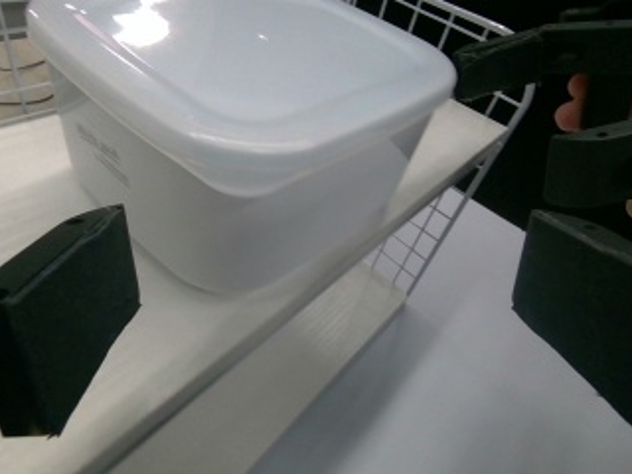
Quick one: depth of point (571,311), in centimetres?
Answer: 8.6 cm
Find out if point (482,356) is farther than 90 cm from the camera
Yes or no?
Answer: no
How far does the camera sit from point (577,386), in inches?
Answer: 16.0 in
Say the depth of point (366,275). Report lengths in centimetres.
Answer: 42.2 cm
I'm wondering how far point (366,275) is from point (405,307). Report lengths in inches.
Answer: 2.0 in
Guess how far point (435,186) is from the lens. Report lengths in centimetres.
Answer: 21.8 cm
